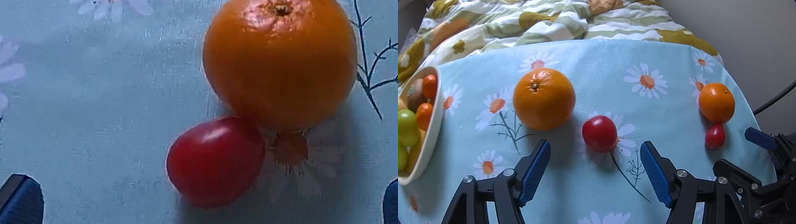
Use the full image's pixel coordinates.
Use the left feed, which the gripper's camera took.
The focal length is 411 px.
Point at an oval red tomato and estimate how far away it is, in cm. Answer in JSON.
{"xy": [216, 161], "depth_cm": 13.4}
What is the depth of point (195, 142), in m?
0.139
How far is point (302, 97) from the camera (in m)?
0.132
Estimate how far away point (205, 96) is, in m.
0.173
